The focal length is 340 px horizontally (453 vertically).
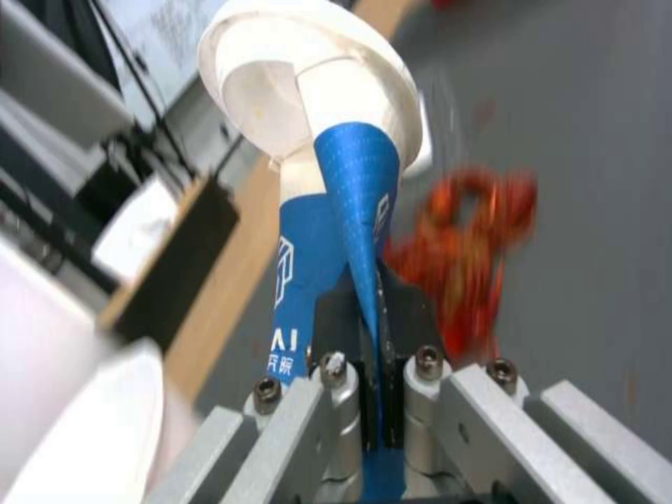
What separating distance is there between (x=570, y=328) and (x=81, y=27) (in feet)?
4.394

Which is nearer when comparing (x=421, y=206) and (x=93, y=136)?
(x=421, y=206)

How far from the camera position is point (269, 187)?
0.580 m

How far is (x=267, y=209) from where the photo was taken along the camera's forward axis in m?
0.534

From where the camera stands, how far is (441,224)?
275 millimetres

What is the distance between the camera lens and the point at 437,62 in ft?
1.520

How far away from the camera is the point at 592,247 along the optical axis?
21.3cm

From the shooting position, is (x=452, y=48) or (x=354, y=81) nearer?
(x=354, y=81)

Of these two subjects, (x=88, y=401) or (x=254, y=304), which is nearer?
(x=88, y=401)

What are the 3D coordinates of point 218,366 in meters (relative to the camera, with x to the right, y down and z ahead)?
(-0.131, 0.097, 0.378)

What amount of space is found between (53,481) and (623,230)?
462 mm

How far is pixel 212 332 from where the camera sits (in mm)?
427

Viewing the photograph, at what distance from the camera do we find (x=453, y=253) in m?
0.244

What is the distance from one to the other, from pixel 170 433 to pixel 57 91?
1110mm

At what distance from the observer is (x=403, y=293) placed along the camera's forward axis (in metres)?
0.118

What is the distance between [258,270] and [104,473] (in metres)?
0.221

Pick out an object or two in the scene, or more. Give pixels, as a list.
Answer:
- blue-white paper cup (330, 210)

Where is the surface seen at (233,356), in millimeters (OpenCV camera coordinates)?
(-112, 86, 370)
